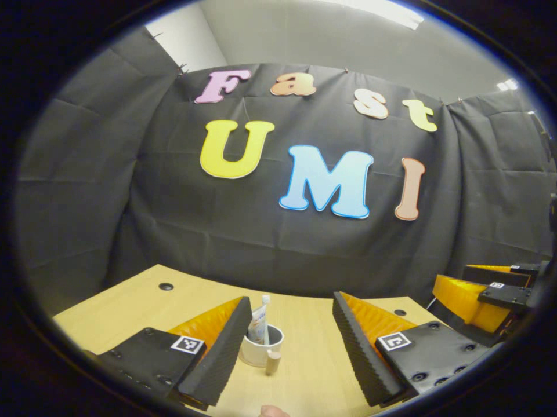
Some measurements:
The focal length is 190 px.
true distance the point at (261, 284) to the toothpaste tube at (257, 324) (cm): 51.7
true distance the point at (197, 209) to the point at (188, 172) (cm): 23.3
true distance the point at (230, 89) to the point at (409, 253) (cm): 157.0
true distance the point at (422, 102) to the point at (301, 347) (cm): 178.8
